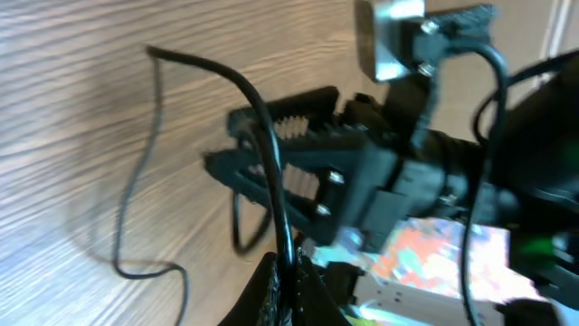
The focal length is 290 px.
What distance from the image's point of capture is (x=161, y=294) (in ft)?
1.120

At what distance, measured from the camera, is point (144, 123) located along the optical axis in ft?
0.963

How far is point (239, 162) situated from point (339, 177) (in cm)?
5.2

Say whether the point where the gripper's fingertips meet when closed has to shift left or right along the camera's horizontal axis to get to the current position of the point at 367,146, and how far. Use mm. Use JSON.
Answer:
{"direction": "right", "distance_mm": 36}

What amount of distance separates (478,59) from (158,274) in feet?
2.721

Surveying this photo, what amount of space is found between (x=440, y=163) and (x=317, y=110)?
0.084 metres

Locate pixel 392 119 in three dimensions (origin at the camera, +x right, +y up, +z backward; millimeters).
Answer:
(61, 27, -176)

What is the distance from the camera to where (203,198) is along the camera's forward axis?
378 millimetres

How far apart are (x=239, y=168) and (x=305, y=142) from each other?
38mm

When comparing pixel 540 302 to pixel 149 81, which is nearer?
pixel 149 81

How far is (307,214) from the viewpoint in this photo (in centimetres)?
16.3

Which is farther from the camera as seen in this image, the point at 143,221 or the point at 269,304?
the point at 143,221

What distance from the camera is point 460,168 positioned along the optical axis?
0.173 meters

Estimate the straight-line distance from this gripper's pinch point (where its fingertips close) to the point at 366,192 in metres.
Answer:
0.068

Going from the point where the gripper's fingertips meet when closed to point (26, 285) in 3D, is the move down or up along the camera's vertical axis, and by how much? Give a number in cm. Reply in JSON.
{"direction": "down", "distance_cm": 6.1}

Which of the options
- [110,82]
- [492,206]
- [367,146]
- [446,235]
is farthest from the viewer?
[446,235]

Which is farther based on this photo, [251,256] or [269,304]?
[251,256]

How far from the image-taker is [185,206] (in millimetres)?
354

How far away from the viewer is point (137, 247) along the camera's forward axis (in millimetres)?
306

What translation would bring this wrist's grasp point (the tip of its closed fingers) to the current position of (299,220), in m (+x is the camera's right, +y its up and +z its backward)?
(0.006, 0.003, -0.066)

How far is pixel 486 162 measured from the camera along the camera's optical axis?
174 mm

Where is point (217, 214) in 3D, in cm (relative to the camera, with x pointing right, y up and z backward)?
(-10.1, -7.0, -40.7)

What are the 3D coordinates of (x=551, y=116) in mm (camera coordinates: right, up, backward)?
(128, 23, -142)

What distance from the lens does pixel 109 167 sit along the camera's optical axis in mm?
268

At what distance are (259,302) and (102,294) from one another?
295mm

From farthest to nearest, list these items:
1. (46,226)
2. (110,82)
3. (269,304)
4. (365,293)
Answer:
(365,293)
(110,82)
(46,226)
(269,304)

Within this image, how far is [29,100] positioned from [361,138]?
0.238 meters
